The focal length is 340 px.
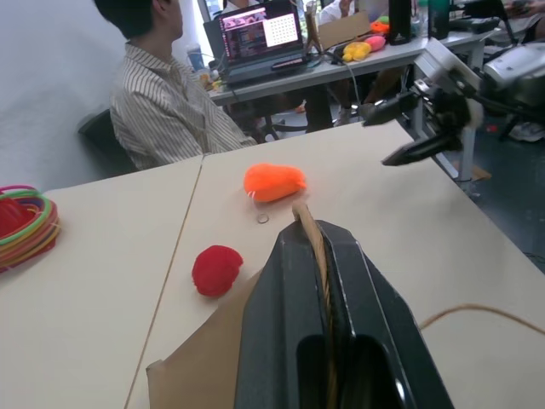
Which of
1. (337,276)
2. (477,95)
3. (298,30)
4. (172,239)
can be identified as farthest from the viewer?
(298,30)

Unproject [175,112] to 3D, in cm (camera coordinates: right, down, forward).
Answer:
(-25.7, -24.7, 88.9)

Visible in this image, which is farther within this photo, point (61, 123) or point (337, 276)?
point (61, 123)

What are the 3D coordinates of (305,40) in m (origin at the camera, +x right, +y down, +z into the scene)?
(0.120, -0.612, 1.233)

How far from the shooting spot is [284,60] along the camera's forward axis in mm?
1201

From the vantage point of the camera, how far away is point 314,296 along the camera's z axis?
62 mm

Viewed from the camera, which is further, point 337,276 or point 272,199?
point 272,199

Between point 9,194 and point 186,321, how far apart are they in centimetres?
47.1

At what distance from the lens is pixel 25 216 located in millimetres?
603

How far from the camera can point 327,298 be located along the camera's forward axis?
6.4 cm

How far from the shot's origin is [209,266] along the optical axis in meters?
0.391

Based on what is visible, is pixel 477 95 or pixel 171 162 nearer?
pixel 477 95

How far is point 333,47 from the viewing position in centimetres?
120.6

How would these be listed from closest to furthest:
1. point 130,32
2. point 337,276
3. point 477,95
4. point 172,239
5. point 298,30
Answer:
point 337,276
point 477,95
point 172,239
point 130,32
point 298,30

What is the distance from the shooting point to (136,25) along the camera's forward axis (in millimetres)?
865

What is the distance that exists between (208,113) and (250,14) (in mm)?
459

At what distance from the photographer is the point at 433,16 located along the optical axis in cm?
106.5

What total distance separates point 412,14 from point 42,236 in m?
1.245

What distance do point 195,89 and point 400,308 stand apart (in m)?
1.039

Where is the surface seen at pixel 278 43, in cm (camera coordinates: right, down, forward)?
(2.3, -60.1, 123.7)

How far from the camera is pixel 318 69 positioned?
1.153m

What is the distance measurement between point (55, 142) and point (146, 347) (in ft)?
2.526

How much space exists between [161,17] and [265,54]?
1.539 feet
